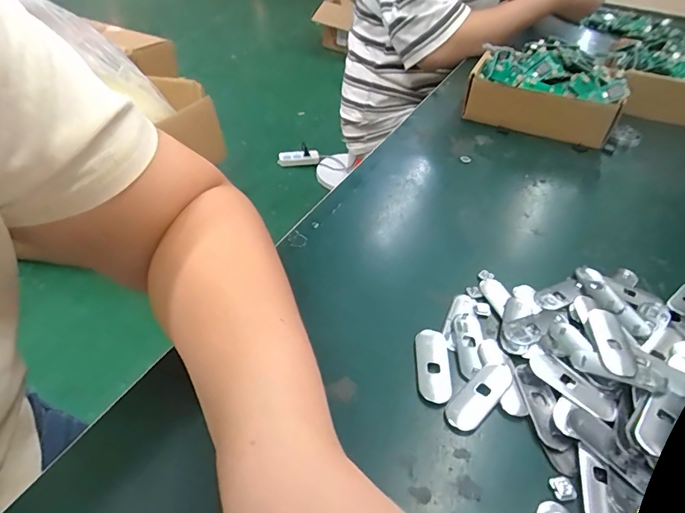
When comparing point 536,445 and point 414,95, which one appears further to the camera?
point 414,95

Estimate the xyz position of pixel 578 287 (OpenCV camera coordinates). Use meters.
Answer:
(0.172, 0.023, 0.315)

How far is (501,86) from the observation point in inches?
19.50

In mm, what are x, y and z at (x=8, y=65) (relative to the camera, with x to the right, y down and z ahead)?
(-133, -76, 172)

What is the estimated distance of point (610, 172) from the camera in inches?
18.17

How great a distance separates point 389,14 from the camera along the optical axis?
0.726 meters

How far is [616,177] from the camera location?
0.457 meters

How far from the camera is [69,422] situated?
1.245 ft

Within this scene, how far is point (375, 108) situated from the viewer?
0.884 m

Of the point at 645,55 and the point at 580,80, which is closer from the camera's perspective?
the point at 580,80

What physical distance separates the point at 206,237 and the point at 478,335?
0.590 ft

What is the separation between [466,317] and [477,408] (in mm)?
66

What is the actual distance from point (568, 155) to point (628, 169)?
0.215 ft

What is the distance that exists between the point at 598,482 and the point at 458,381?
0.264ft

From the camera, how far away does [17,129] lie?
17.7 cm

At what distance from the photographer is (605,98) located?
0.464 metres

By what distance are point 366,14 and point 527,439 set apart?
82.6 centimetres

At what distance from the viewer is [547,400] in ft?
0.807

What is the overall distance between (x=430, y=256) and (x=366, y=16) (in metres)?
0.630

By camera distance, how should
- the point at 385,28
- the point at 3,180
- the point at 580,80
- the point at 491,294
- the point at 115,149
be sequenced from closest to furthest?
the point at 3,180, the point at 115,149, the point at 491,294, the point at 580,80, the point at 385,28

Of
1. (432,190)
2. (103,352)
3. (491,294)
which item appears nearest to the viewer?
(491,294)

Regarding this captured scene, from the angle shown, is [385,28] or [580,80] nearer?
[580,80]

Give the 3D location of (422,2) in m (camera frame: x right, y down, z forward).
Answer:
(0.121, -0.382, 0.651)
